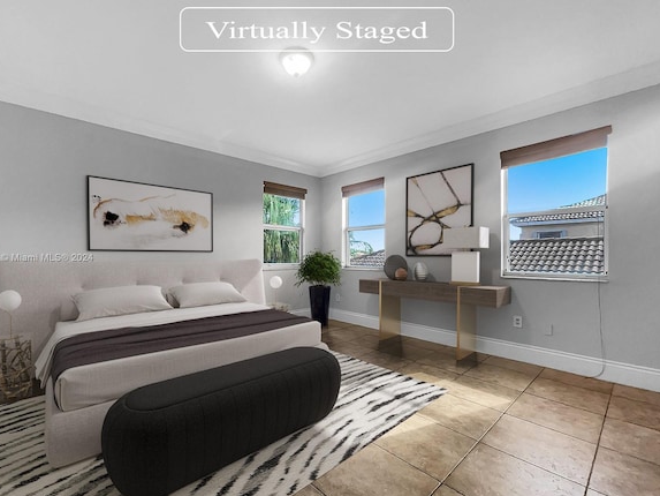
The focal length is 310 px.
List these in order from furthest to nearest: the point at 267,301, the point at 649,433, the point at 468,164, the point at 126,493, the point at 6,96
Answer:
the point at 267,301 > the point at 468,164 > the point at 6,96 > the point at 649,433 > the point at 126,493

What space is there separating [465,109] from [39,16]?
346cm

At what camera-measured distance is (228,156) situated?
418 cm

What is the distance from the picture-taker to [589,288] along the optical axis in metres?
2.90

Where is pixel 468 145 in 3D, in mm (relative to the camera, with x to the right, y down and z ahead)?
(1560, -1153, 3679)

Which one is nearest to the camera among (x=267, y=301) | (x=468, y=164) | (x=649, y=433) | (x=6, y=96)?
(x=649, y=433)

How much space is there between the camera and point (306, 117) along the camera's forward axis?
11.2ft

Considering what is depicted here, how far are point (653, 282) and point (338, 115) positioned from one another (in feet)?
10.2

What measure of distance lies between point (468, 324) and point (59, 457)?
3.46 m

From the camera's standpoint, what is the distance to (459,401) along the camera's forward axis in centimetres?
234

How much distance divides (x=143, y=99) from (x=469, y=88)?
301 cm

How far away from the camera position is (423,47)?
2.30 m

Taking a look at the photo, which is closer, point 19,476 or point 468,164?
point 19,476

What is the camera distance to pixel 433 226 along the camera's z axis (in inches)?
155

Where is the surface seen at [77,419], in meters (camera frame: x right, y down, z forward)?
(-1.25, 0.85, 1.45)

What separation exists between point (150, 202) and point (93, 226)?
0.61m

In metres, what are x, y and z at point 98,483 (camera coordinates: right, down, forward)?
(-1.10, 1.12, 1.38)

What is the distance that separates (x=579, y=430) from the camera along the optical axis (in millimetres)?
1990

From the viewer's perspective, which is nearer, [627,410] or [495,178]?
[627,410]

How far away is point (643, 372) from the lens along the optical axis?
2.64 metres

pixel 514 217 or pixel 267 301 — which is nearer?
pixel 514 217

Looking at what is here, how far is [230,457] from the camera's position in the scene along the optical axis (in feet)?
4.86

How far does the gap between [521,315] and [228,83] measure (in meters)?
3.56
